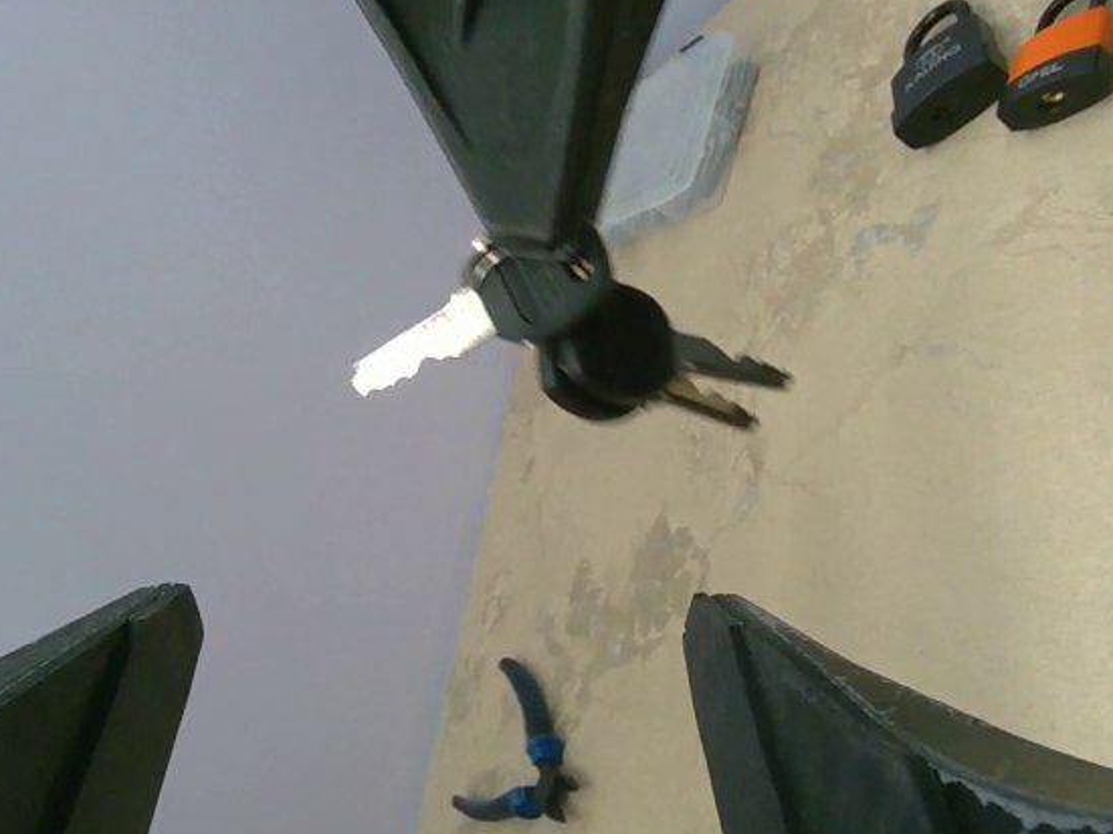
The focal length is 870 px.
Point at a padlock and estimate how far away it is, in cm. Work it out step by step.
Position in the image: (1061, 81)
Opposite edges: (1031, 38), (1112, 90)
Span in pixels = √((1112 − 1031)² + (90 − 38)²) = 96 px
Actual span ≈ 4.6 cm
Distance from the camera = focal length × actual span ÷ span in pixels = 870 × 4.6 ÷ 96 = 41.7 cm
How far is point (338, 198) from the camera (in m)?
0.833
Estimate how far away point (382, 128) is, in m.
0.874
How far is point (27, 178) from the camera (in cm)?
69.9
